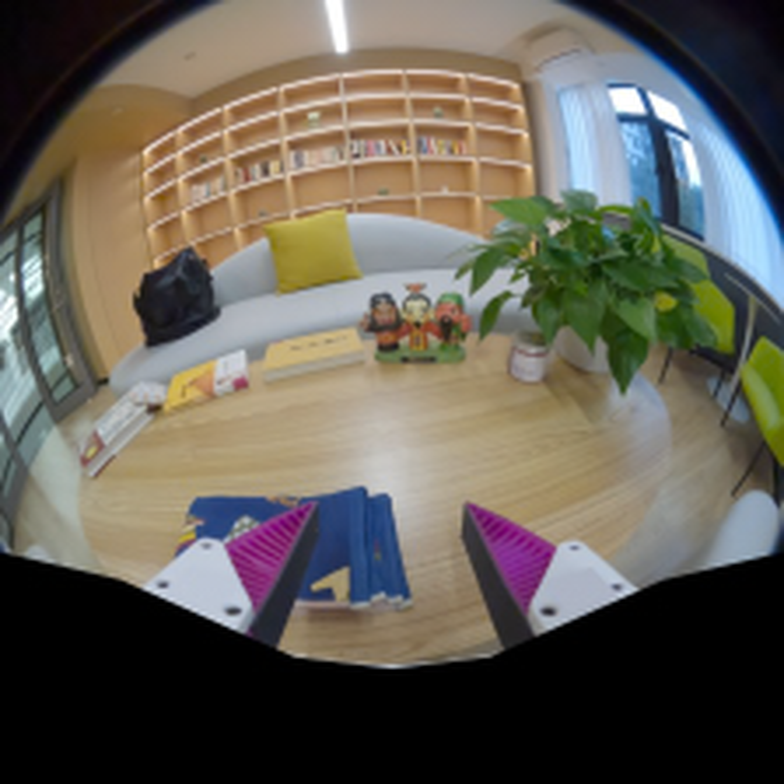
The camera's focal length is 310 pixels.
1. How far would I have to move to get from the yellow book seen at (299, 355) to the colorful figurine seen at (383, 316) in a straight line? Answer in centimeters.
18.7 cm.
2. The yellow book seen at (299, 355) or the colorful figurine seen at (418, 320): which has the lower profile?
The yellow book.
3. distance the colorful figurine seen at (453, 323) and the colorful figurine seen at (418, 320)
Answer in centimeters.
6.5 cm.
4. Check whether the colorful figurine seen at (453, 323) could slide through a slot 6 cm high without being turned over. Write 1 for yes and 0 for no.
0
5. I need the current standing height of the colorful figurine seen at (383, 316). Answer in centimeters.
11.4 cm.
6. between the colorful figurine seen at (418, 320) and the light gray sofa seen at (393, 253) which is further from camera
The light gray sofa.
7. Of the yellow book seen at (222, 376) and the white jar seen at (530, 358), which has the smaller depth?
The white jar.
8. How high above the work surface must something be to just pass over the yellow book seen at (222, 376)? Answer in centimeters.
2.1 cm.
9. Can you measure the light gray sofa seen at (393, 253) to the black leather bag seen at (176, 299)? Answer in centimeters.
104.5 cm.
